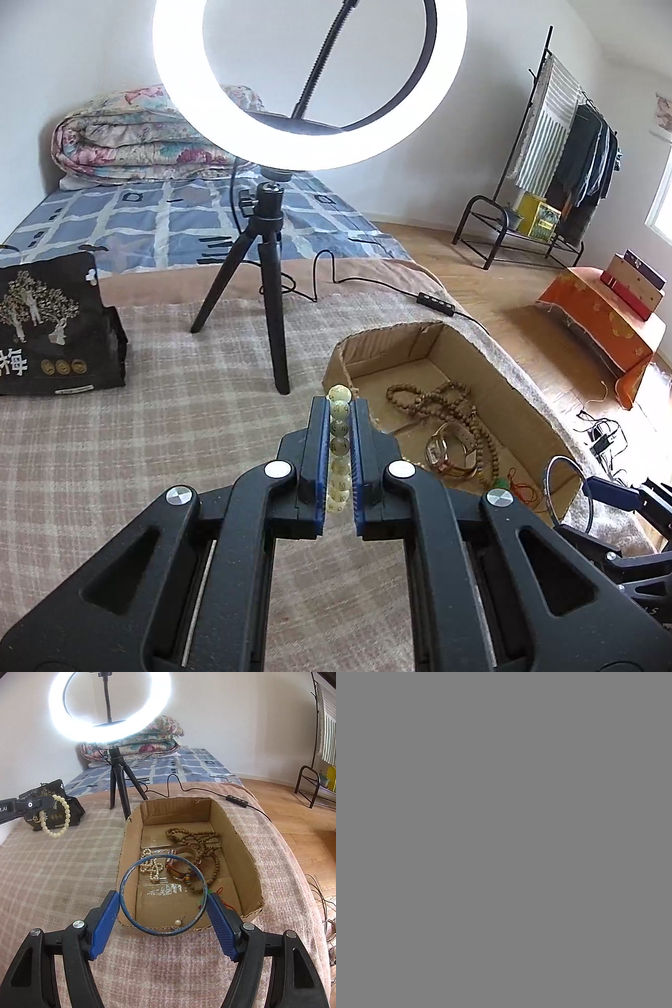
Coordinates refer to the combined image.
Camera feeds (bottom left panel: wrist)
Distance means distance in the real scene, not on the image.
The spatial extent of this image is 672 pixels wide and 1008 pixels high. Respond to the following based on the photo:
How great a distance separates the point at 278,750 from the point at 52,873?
6.915 feet

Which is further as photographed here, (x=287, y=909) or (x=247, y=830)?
(x=247, y=830)

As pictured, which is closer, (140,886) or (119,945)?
(119,945)

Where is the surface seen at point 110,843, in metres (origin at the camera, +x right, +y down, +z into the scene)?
(-0.126, 0.007, 0.335)

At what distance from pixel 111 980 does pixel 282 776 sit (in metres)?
2.20

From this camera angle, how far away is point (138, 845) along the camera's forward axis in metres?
0.30

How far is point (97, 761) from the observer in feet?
3.32

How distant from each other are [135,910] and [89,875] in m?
0.12

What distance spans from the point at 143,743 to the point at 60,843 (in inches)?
37.28

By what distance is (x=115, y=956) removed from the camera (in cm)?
16.0

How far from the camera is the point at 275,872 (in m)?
0.24

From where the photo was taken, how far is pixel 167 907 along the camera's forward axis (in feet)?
0.69

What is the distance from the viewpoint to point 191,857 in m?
0.28

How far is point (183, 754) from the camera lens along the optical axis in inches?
44.15

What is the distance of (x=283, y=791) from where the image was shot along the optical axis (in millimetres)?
1357

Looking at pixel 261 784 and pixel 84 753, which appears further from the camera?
pixel 261 784

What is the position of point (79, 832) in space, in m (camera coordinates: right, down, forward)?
(-0.235, -0.023, 0.379)
